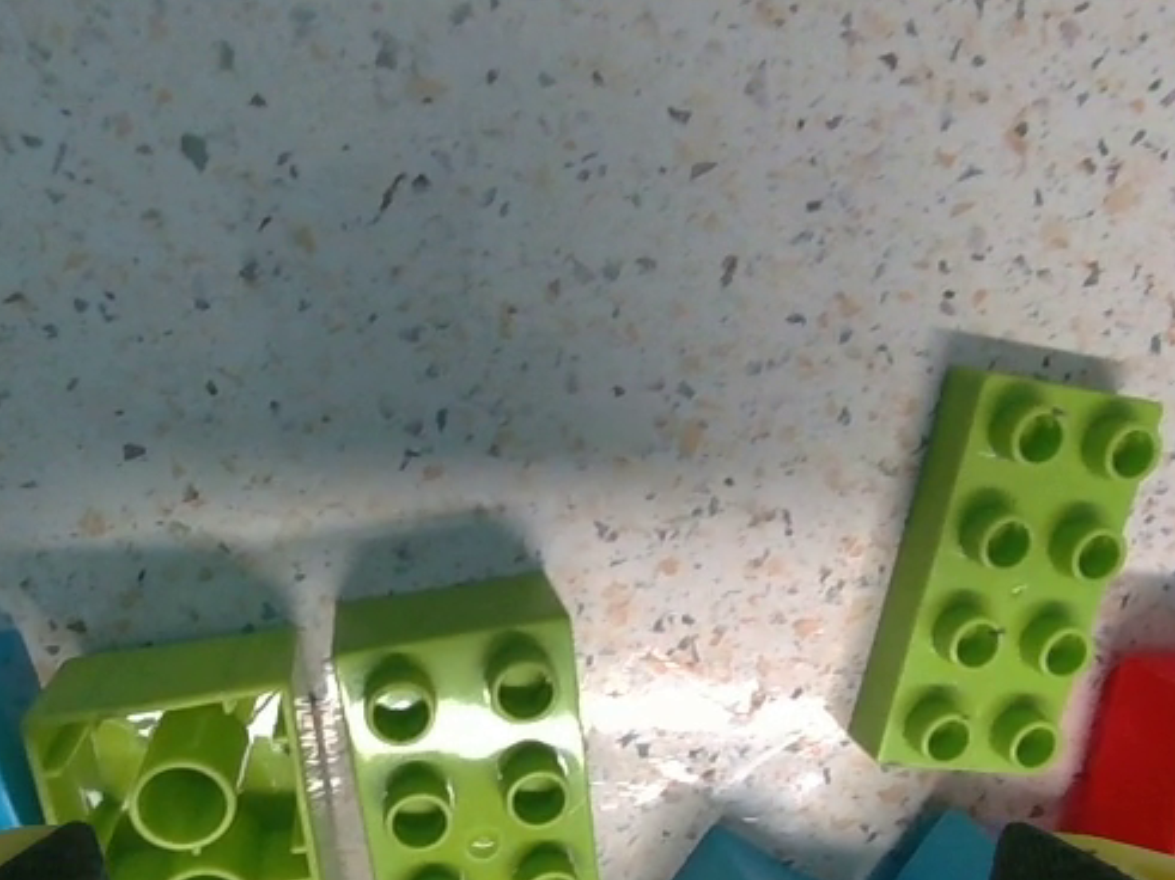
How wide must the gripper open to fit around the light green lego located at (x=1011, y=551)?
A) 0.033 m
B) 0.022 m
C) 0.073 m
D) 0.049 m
A
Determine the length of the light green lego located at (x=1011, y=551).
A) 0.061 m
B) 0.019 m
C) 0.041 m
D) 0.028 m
A
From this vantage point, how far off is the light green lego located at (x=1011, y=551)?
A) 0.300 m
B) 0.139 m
B
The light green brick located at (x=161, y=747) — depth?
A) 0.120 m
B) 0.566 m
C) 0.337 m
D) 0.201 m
A
